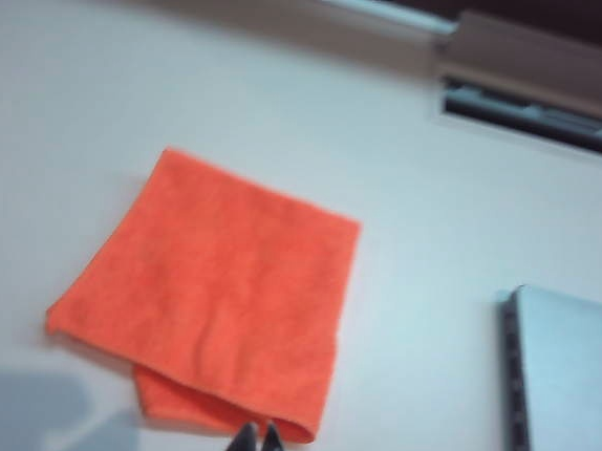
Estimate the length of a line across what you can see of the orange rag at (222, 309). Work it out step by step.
Real span ≈ 16.4 cm
Opposite edges: (93, 258), (335, 354)
Span in pixels = √((335 − 93)² + (354 − 258)²) = 260 px
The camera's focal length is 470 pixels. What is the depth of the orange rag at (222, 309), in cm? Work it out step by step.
Depth = focal length × real span ÷ span in pixels = 470 × 16.4 ÷ 260 = 29.6 cm
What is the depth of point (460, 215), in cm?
40.3
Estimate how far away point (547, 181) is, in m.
0.45
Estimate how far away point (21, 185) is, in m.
0.34
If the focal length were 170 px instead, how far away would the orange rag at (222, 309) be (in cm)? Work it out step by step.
Depth = focal length × real span ÷ span in pixels = 170 × 16.4 ÷ 260 = 10.7 cm
